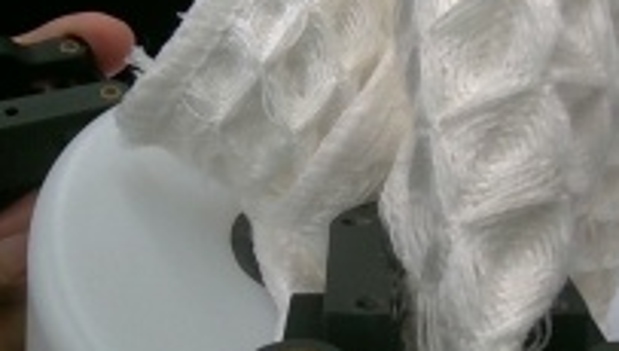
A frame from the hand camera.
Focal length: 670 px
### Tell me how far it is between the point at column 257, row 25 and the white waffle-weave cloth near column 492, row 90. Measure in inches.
1.7

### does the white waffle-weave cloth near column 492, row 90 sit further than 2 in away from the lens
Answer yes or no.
Yes.

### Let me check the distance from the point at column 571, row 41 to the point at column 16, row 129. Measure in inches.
5.1

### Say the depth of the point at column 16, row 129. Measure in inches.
6.4

